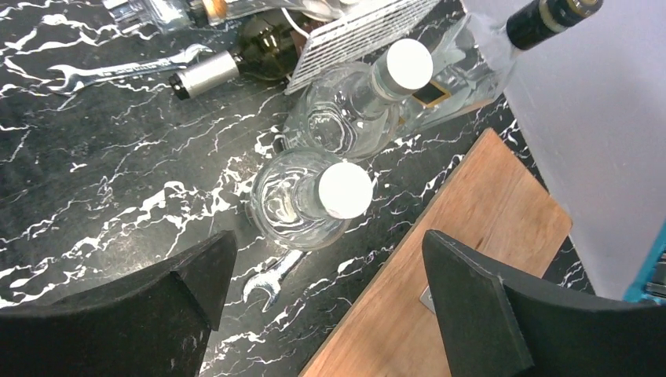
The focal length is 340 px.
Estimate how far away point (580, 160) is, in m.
0.498
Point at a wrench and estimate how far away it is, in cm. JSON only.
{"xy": [79, 78], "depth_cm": 36.5}
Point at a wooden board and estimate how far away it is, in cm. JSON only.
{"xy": [491, 208], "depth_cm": 50.3}
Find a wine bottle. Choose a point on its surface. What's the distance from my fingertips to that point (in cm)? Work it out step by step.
Where the fingertips would meet: at (329, 235), depth ≈ 14.9 cm
Wine bottle: at (479, 47), depth ≈ 27.0 cm
Forward = object depth − fingertip depth = 27.0 − 14.9 = 12.1 cm
Right of the fingertips ≈ 11.9 cm
Down from the fingertips ≈ -13.5 cm
Total distance = √(forward² + right² + down²) = √(12.1² + 11.9² + (-13.5)²) = 21.7 cm
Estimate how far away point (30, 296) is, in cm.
34.0
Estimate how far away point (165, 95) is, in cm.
39.1
